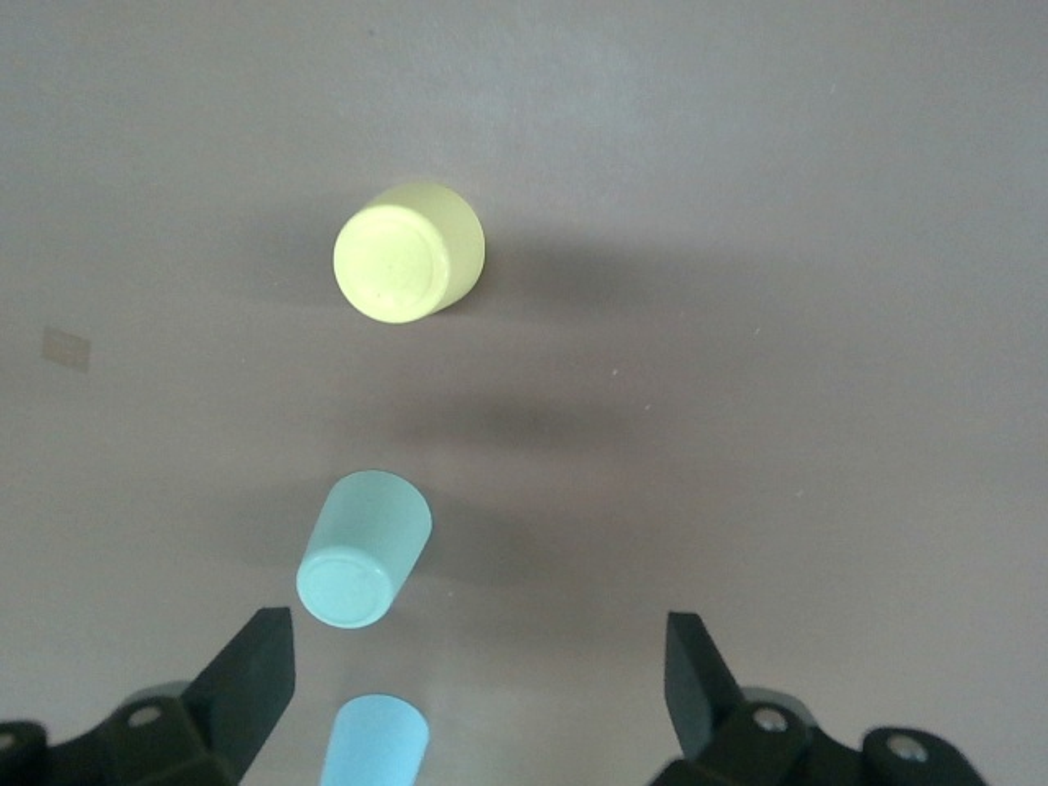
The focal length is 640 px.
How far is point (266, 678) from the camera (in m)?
0.135
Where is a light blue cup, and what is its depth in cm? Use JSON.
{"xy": [372, 528], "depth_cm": 38.3}
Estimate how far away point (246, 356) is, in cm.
40.6
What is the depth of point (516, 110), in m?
0.354
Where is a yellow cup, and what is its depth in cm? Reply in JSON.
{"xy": [410, 252], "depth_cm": 29.8}
